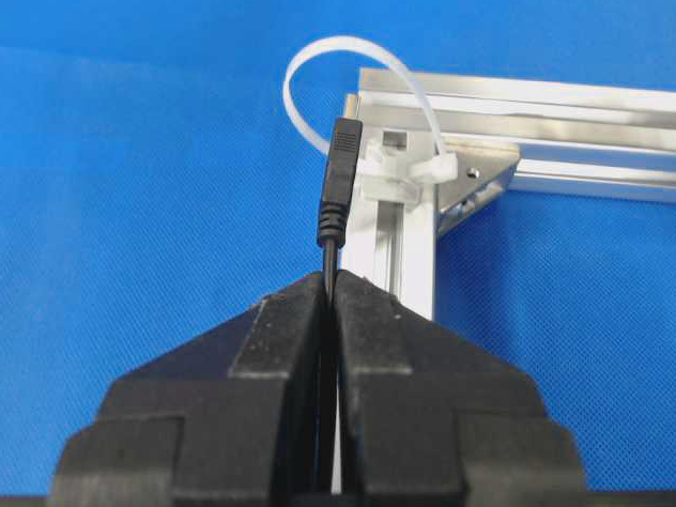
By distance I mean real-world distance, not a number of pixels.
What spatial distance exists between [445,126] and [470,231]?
0.037 m

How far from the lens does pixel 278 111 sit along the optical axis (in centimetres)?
26.7

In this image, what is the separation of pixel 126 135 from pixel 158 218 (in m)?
0.042

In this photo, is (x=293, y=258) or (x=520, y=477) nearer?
(x=520, y=477)

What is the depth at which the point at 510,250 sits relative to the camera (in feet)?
0.770

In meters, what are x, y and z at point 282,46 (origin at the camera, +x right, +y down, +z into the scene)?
(-0.022, -0.084, 0.285)

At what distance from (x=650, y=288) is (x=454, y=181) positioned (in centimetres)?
7.3

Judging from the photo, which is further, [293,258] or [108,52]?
[108,52]

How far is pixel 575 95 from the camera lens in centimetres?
23.2

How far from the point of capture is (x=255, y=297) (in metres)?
0.228

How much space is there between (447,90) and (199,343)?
0.164m

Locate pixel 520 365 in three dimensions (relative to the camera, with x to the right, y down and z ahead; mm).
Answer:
(56, 34, 214)

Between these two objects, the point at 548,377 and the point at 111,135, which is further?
the point at 111,135

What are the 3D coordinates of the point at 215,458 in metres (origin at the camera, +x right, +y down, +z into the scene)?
(-0.012, 0.020, 0.069)

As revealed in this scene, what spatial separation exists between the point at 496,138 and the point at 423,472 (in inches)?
6.86

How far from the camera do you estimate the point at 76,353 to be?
221mm

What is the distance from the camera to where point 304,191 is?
0.248m

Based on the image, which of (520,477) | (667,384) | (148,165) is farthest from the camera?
(148,165)

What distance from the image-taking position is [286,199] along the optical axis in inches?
9.71

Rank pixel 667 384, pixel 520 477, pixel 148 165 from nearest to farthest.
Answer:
pixel 520 477 < pixel 667 384 < pixel 148 165

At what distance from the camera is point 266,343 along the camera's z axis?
3.89 inches

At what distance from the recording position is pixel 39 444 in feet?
0.677
